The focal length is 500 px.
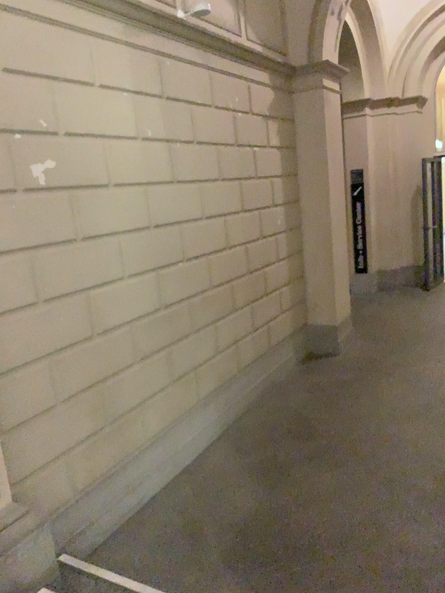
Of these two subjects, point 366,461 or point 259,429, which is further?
point 259,429

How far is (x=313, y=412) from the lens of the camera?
4298 mm

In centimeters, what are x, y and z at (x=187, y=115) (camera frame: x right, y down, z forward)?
(-26, -133, 366)

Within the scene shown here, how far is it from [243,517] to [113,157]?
2309 millimetres

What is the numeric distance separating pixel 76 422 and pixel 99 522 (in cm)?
67

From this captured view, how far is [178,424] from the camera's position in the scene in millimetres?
3669

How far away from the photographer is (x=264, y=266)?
191 inches

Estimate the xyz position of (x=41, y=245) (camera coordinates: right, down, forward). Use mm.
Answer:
(-923, -259, 2538)

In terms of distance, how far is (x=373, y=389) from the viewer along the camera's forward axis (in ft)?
15.2

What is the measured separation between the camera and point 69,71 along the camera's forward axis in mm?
2666

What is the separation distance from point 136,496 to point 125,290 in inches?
53.3

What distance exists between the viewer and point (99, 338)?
2.91 meters

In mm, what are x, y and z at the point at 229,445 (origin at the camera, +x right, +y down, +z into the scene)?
(56, 1166, 3898)

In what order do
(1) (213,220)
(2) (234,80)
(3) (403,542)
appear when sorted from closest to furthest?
1. (3) (403,542)
2. (1) (213,220)
3. (2) (234,80)

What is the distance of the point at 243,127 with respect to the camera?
4429mm

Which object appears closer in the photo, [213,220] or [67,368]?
[67,368]

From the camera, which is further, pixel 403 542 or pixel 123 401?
pixel 123 401

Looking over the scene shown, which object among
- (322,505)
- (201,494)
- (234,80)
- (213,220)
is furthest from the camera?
(234,80)

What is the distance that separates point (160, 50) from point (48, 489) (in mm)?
2817

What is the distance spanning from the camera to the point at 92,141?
9.26 ft

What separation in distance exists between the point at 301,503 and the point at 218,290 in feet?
5.76

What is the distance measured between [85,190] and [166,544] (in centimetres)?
206

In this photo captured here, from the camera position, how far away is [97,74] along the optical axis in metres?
2.84
